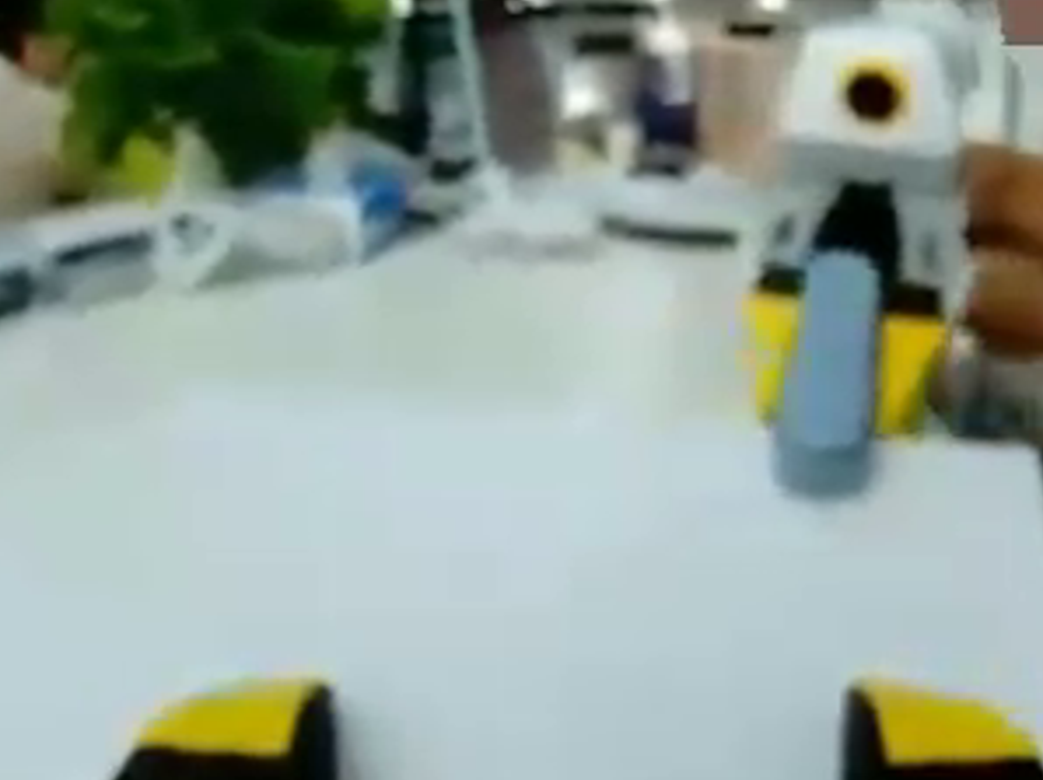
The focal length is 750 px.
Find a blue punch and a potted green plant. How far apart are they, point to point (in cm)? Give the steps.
Blue punch: pixel (820, 428), depth ≈ 18.4 cm
Potted green plant: pixel (232, 50), depth ≈ 44.4 cm
Gap across the image ≈ 39.1 cm
Depth gap = 44.4 - 18.4 = 26.0 cm
Distance = sqrt(gap across the image^2 + depth gap^2) = sqrt(39.1^2 + 26.0^2) = 47.0 cm
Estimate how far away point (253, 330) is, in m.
0.36
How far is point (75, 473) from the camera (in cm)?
19.8
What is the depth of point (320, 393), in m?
0.27
